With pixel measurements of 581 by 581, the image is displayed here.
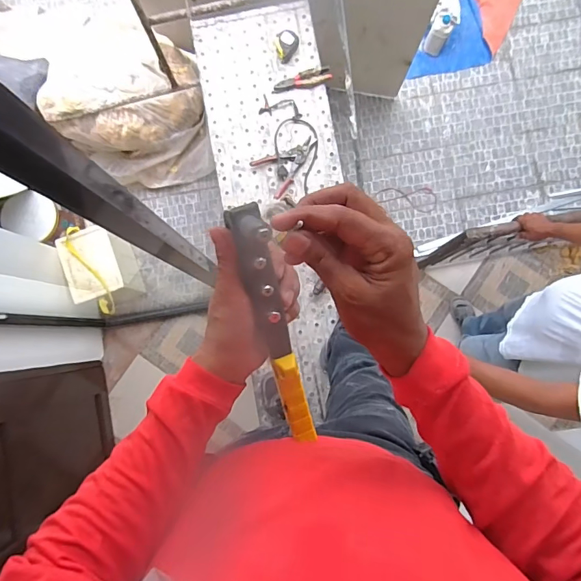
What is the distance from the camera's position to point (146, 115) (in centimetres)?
209.2

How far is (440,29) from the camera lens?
2.287m

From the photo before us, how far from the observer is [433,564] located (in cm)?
26.0

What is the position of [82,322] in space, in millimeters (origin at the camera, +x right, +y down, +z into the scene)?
(-1080, 167, 2224)

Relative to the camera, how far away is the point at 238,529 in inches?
11.09

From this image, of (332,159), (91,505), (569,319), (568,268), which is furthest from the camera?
(568,268)

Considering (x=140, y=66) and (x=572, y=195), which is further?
(x=572, y=195)

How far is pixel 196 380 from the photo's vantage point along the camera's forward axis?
1.199 feet

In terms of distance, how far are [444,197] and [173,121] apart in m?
1.499

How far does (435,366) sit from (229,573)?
0.183m

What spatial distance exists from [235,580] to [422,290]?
2.230 meters

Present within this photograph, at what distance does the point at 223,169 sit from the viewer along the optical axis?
147.3cm

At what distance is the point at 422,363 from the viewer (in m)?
0.302

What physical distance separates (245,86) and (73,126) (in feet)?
3.453

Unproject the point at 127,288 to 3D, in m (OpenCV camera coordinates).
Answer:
(-0.868, -0.009, 2.280)

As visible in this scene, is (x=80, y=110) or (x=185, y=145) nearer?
(x=80, y=110)

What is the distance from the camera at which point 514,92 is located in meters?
2.454

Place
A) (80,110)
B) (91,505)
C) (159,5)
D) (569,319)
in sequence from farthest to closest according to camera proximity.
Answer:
1. (80,110)
2. (159,5)
3. (569,319)
4. (91,505)

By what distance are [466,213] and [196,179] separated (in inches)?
60.33

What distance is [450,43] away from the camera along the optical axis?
241.2cm

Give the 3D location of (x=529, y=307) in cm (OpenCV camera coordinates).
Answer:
(74.6, 5.4, 133.3)

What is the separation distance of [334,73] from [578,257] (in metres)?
1.695
